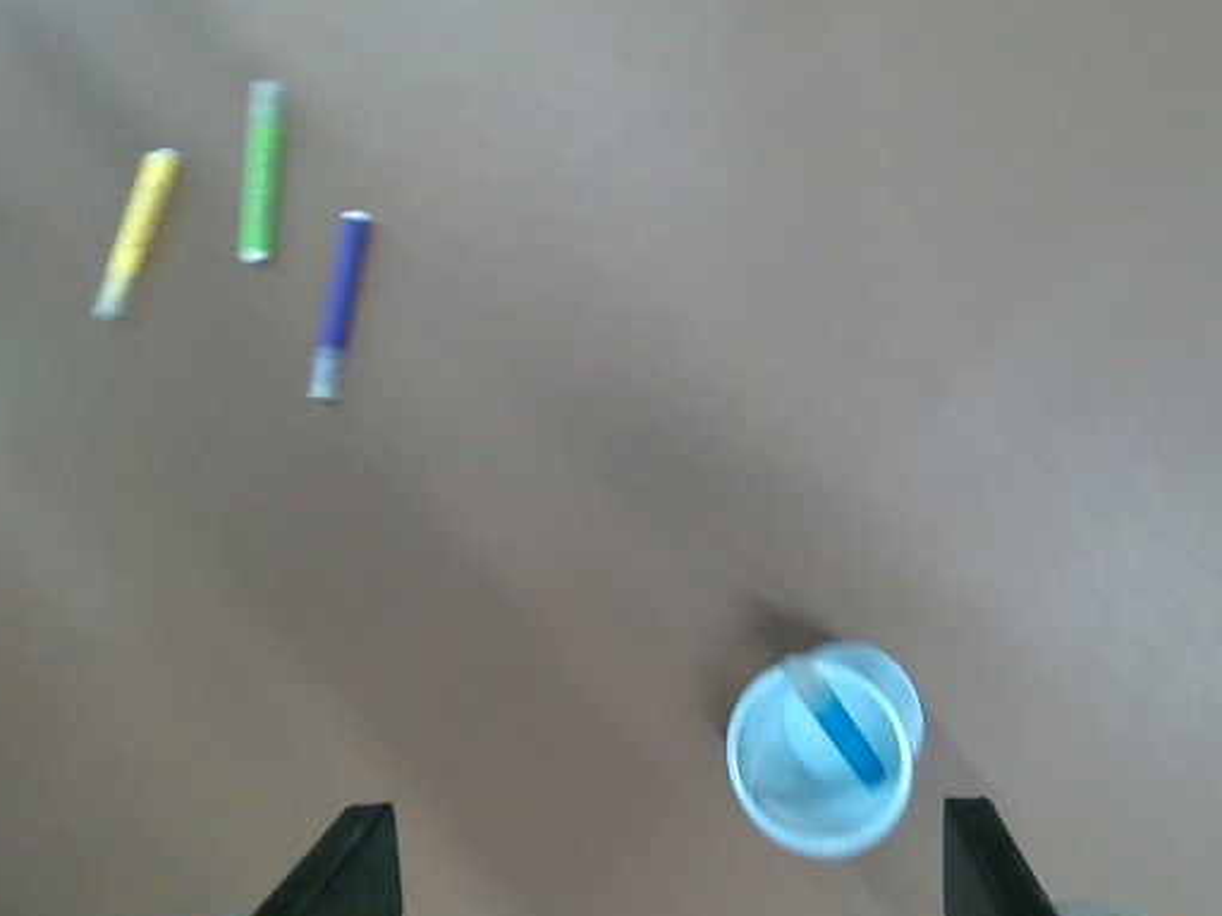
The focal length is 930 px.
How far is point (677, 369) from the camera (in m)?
0.576
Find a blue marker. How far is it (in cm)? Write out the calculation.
Position in the image: (352, 223)
Edges: (322, 397), (357, 212)
Span in the image = √((357 − 322)² + (397 − 212)²) = 188 px
Physical span ≈ 13.1 cm
Distance = focal length × physical span ÷ span in the image = 930 × 13.1 ÷ 188 = 64.8 cm
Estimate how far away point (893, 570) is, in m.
0.532
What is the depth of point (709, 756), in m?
0.553
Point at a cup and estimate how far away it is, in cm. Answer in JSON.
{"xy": [804, 797], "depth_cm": 48.9}
